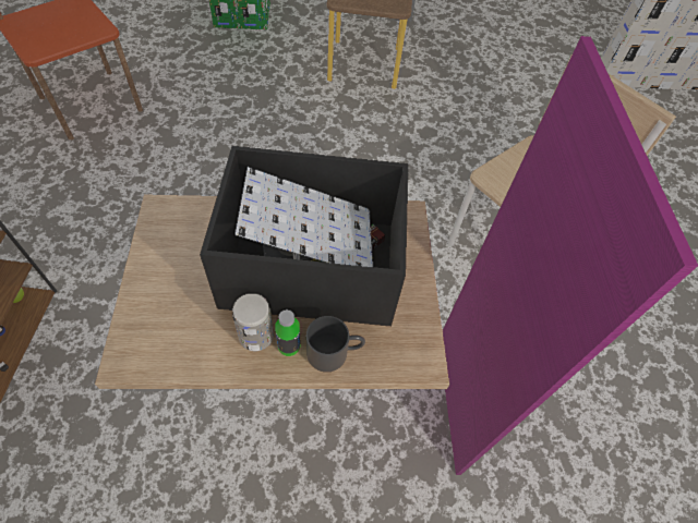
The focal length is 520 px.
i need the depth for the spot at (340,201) About 47.4 inches
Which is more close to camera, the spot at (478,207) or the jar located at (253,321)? The jar located at (253,321)
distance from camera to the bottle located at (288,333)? About 41.1 inches
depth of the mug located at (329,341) About 45.3 inches
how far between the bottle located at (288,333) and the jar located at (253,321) About 2.9 inches
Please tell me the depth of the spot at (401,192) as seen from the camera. About 44.7 inches
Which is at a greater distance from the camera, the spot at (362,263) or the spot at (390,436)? The spot at (390,436)
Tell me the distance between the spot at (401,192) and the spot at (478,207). About 60.2 inches
